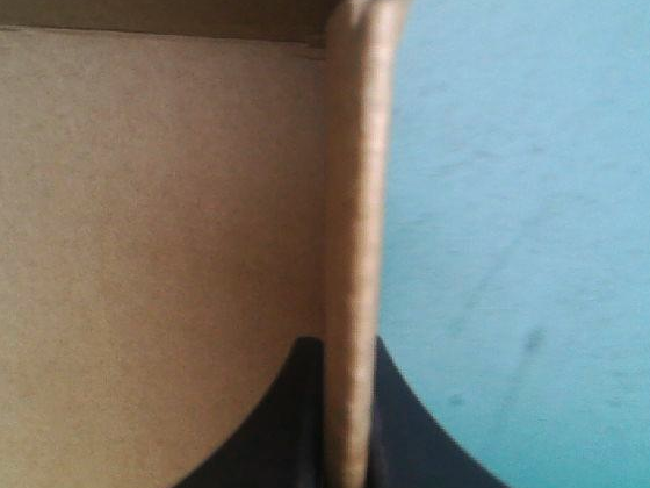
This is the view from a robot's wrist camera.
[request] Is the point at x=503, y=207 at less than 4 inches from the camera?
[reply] no
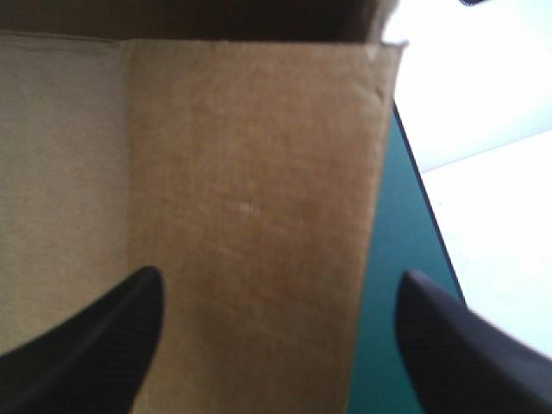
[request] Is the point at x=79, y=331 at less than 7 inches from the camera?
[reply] yes
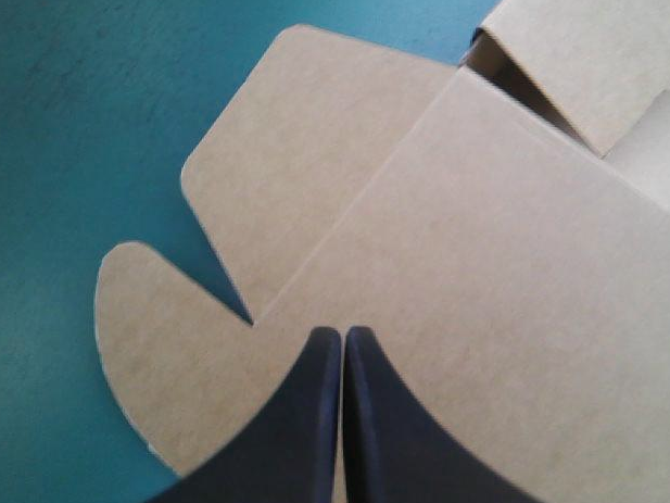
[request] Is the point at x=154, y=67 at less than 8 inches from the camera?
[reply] no
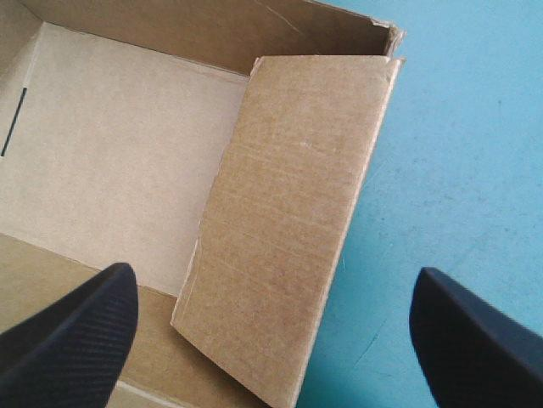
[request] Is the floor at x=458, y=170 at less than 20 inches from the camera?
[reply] yes
